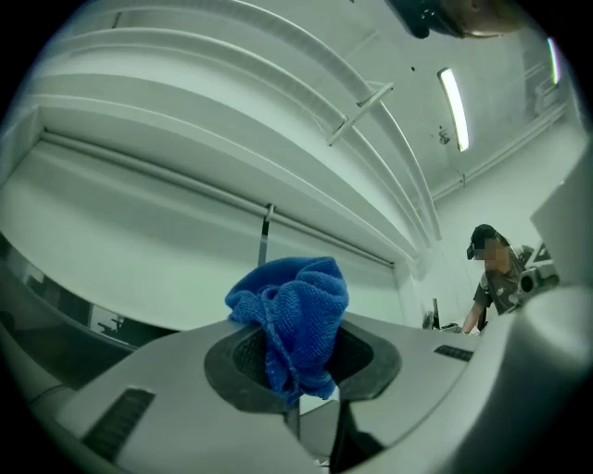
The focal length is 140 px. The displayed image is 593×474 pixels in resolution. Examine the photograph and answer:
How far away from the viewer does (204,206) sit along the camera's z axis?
0.574m

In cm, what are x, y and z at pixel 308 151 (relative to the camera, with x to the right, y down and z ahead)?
(5.7, -48.2, 70.8)

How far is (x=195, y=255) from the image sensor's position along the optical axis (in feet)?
1.544

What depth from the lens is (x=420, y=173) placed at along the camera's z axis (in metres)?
0.771

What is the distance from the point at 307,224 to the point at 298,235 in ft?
0.377

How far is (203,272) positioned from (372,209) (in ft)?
4.050

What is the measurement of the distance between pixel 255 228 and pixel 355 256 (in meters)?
0.887

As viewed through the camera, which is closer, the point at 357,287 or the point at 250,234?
the point at 250,234

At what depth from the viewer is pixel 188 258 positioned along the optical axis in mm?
451

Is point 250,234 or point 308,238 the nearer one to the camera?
point 250,234

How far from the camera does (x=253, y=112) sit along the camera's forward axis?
54.6 cm

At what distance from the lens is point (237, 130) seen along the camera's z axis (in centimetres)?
57.7

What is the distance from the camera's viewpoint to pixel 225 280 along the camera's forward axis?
507 millimetres

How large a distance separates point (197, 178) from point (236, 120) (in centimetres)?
34.3

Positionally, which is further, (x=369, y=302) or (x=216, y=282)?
(x=369, y=302)

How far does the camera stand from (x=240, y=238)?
0.625 m

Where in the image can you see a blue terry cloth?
(293, 319)

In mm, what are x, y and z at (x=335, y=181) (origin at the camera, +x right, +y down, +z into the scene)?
(253, -370, 877)
